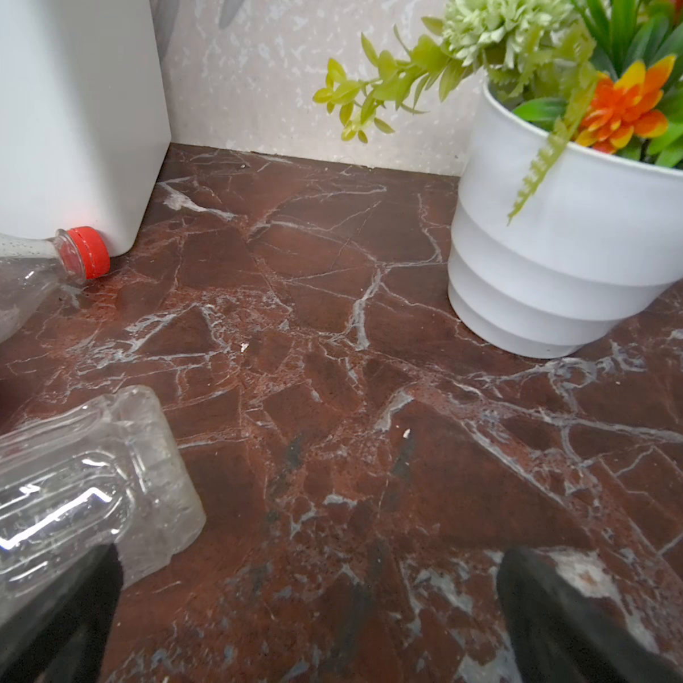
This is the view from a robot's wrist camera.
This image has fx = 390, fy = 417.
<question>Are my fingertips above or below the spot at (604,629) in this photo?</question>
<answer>Above</answer>
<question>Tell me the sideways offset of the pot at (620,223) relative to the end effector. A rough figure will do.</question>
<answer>Right 13 centimetres</answer>
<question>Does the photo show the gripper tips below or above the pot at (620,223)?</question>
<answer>Below</answer>
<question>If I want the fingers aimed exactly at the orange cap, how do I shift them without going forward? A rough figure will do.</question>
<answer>Left 13 centimetres, then up 4 centimetres</answer>
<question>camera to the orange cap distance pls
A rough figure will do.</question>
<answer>23 centimetres</answer>
